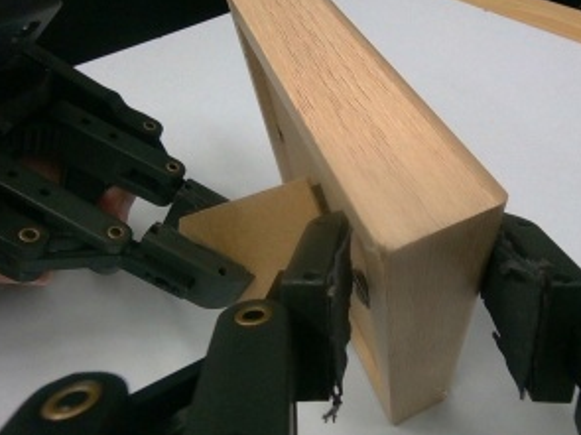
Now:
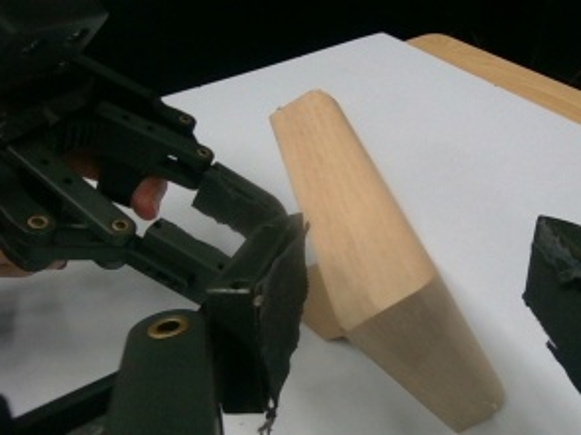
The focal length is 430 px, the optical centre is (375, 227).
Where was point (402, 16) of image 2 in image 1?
out of view
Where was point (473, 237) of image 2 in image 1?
hidden
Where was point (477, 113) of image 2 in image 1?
[466, 39]
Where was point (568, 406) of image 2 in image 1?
hidden
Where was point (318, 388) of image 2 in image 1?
hidden
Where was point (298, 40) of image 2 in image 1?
out of view
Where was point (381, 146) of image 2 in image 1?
hidden
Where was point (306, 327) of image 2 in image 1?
hidden
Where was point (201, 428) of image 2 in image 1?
on the gripper
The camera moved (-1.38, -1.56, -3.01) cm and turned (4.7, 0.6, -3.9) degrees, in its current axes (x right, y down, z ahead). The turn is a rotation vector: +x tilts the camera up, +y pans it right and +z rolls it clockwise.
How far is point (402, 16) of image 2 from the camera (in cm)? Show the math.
Same point in image 1: out of view, so can't triangulate
Depth by eye ≈ 116.6 cm
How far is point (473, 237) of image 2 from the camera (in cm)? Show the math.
Same point in image 1: hidden, so can't triangulate
Depth by eye ≈ 29.0 cm
